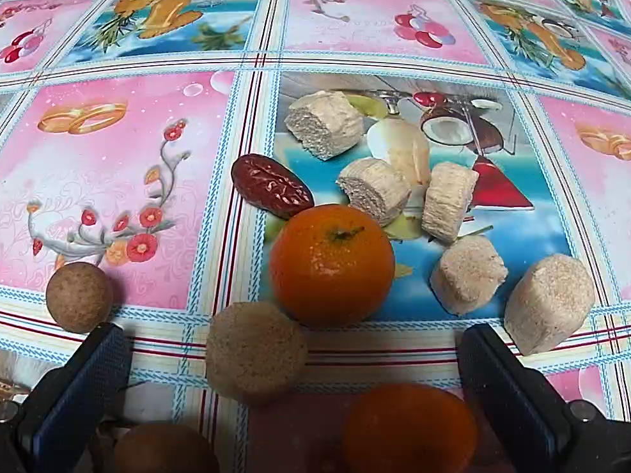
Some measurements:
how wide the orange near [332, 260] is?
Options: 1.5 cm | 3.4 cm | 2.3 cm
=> 3.4 cm
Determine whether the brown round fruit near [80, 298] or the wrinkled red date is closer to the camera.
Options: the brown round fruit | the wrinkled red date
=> the brown round fruit
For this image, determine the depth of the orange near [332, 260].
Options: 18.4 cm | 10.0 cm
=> 10.0 cm
